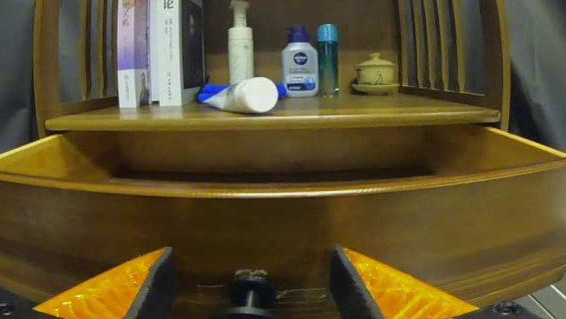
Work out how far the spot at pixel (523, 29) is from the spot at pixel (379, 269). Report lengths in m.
1.175
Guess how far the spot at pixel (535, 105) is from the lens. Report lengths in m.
0.777
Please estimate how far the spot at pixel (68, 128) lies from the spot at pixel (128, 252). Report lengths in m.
0.245
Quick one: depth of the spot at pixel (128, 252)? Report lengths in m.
0.159
